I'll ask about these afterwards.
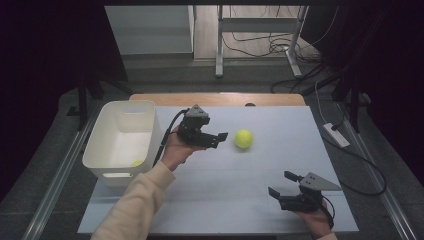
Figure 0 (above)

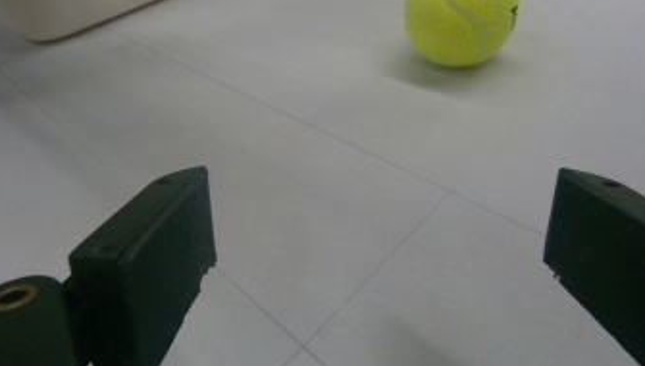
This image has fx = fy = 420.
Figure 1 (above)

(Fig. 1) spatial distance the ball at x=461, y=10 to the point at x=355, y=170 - 0.11 m
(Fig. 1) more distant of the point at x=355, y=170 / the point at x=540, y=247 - The point at x=355, y=170
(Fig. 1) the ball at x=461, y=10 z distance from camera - 0.22 m
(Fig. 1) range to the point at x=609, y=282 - 0.08 m
